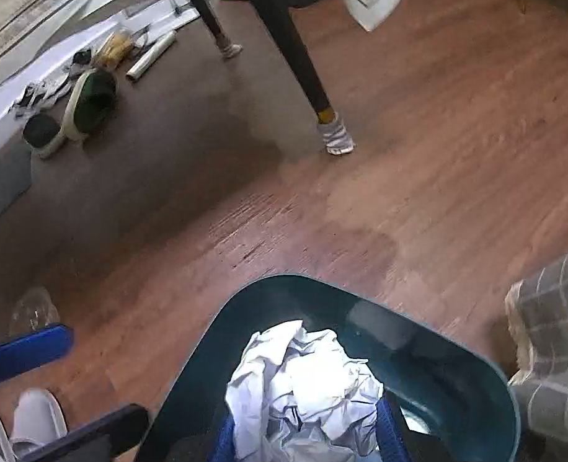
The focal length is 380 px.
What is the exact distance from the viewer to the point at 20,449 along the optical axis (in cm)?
47.7

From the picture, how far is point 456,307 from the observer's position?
0.500 meters

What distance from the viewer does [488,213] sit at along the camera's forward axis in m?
0.569

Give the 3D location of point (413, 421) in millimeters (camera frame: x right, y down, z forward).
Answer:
(164, 234, 414)

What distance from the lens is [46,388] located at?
1.944ft

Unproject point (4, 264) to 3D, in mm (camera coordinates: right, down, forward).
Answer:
(-760, 48, 828)

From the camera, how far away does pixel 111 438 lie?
0.105 meters

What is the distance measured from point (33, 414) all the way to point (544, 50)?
1.464 meters

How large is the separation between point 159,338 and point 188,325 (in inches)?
2.28

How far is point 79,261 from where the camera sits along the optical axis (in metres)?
0.736

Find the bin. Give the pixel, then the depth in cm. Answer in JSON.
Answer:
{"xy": [470, 376], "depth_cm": 22.7}

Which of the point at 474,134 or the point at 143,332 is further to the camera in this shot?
the point at 474,134

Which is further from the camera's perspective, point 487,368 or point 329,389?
point 487,368

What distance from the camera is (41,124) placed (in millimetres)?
1003

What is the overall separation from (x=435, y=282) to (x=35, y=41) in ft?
1.902

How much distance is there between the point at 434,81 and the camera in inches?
30.42

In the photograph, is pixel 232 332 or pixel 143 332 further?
pixel 143 332

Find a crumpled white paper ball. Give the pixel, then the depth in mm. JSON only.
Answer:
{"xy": [309, 401], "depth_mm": 100}

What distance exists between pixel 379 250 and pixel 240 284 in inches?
8.89
